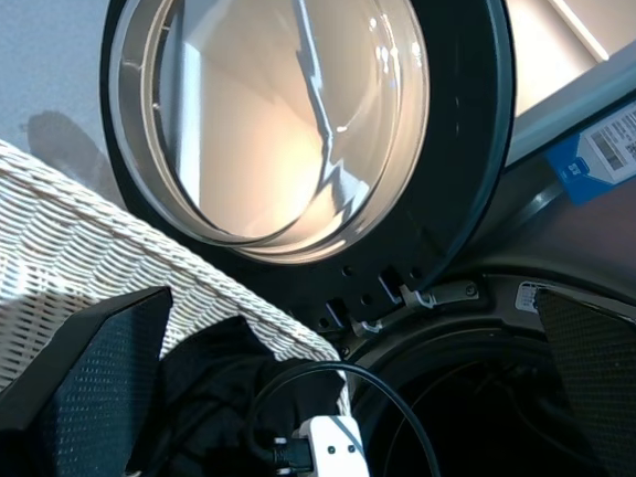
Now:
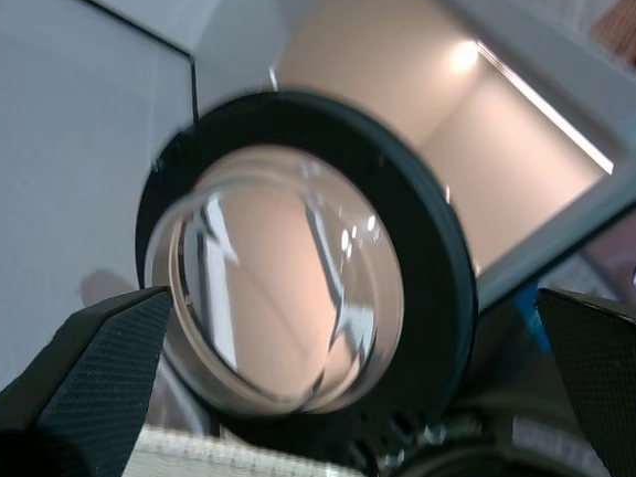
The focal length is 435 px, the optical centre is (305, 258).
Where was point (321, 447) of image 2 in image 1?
[292, 307]
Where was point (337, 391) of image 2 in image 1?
[324, 233]
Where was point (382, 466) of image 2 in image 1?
[359, 329]
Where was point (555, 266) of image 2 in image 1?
[607, 112]
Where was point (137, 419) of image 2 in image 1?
on the gripper
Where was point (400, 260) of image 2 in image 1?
[434, 68]
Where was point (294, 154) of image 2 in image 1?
out of view
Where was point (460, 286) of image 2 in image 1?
[501, 108]
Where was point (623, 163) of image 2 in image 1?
out of view
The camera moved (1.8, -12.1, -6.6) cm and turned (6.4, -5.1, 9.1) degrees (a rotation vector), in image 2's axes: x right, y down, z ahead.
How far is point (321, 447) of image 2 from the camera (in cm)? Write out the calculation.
Same point in image 1: (292, 307)
Lens distortion: small
With the camera's turn undone = (292, 307) rotated by (-6.4, 5.1, -9.1) degrees = (343, 355)
Parallax in y = 355 - 447 = -92 px
Pixels from centre = 355 - 258 = 97 px
Depth = (focal length * move down - pixels from centre * move ahead) / parallax = (435 * (-12.1) - 97 * (-6.6)) / (-92) = (-5263.5 - (-640.2)) / (-92) = -4623.3 / (-92) = 50.3 cm
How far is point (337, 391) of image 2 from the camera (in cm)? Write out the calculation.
Same point in image 1: (324, 233)
Lens distortion: small
With the camera's turn undone = (324, 233) rotated by (-6.4, 5.1, -9.1) degrees = (363, 276)
Parallax in y = 276 - 391 = -115 px
Pixels from centre = 276 - 258 = 18 px
Depth = (focal length * move down - pixels from centre * move ahead) / parallax = (435 * (-12.1) - 18 * (-6.6)) / (-115) = (-5263.5 - (-118.8)) / (-115) = -5144.7 / (-115) = 44.7 cm
